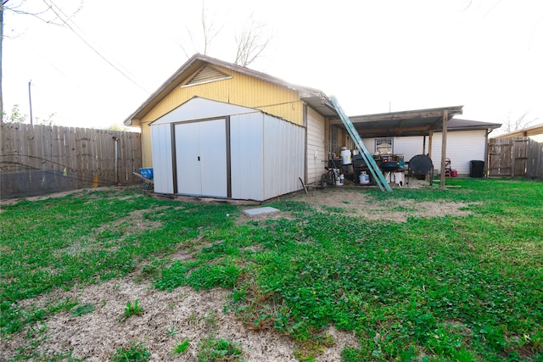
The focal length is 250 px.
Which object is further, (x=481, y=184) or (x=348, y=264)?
(x=481, y=184)

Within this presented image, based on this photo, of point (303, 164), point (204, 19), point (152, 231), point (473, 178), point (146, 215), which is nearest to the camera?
point (152, 231)

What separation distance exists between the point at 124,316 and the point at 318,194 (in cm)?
589

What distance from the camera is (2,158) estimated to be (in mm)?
6668

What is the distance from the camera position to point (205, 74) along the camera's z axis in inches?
355

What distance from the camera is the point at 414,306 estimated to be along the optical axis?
5.48 ft

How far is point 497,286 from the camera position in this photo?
6.19ft

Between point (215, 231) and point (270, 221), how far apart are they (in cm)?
91

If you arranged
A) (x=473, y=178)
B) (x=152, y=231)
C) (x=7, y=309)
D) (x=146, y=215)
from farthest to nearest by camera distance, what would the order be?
(x=473, y=178) → (x=146, y=215) → (x=152, y=231) → (x=7, y=309)

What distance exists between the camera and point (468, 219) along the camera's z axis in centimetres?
383

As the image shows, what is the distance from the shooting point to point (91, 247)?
3049mm

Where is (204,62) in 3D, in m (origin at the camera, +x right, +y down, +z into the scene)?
(-2.34, -4.17, 8.74)

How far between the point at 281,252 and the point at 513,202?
17.9ft

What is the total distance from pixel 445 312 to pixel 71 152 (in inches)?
403

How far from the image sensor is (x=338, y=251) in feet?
8.69

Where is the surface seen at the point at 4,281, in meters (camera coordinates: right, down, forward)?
(-2.37, 0.90, 2.21)

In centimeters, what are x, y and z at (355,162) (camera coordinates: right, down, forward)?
(307, -69, 913)

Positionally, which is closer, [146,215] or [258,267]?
[258,267]

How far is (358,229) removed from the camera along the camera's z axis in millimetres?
3441

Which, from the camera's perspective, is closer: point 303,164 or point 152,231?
point 152,231

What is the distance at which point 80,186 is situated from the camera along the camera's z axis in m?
8.38

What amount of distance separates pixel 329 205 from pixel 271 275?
3.46 metres

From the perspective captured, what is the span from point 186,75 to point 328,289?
956cm
